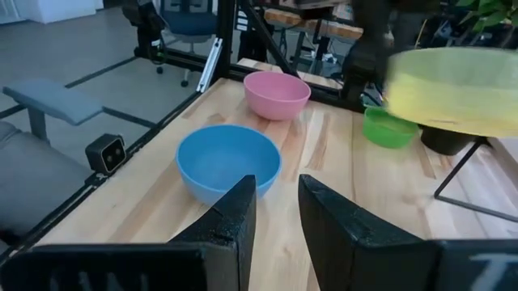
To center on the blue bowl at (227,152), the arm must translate left.
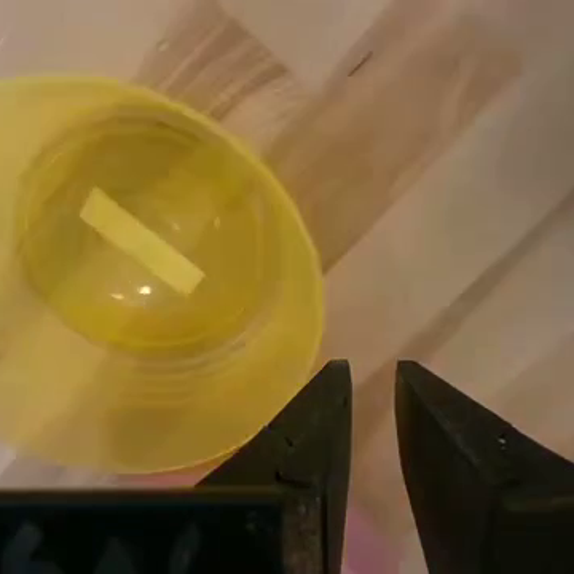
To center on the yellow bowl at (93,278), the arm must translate left.
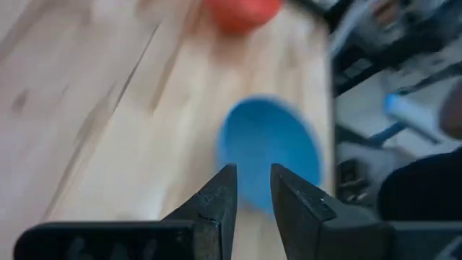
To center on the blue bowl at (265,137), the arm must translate right.
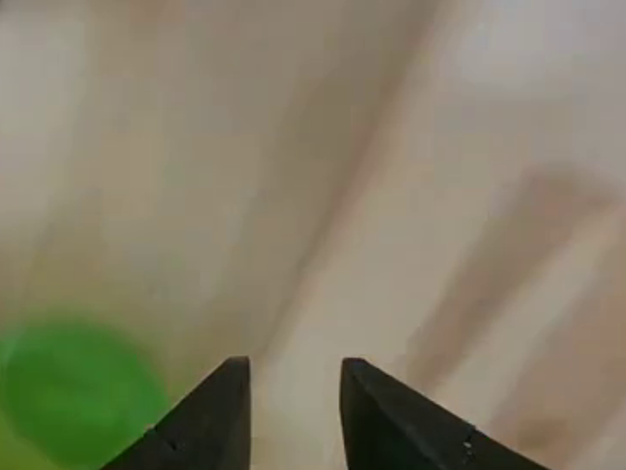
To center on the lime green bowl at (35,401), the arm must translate left.
